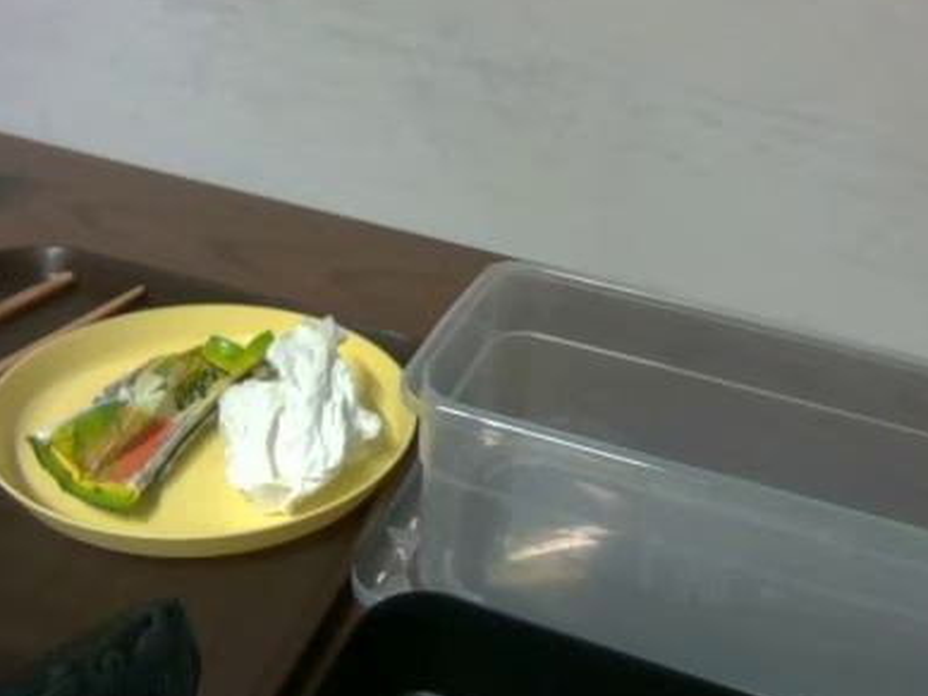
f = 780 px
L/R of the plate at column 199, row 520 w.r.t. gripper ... left
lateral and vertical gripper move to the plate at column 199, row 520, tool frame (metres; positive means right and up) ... -0.151, -0.116
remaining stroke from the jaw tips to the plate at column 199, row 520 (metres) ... 0.192
